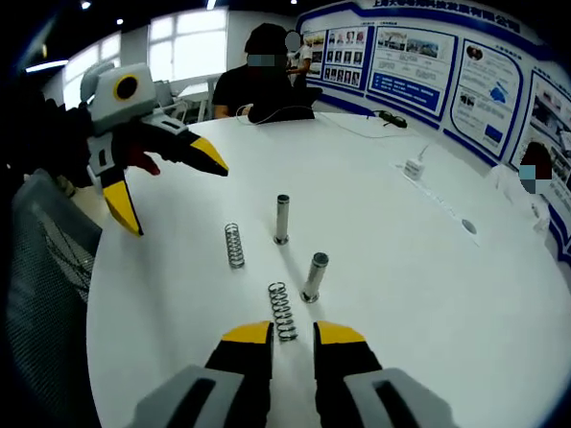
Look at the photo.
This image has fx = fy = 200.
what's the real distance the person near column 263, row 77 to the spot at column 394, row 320 0.89m
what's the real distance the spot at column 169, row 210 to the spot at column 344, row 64 3.43m
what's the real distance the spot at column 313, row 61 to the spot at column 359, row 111 1.66m
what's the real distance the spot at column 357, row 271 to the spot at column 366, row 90 2.99m
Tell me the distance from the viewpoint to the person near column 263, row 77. 0.70m
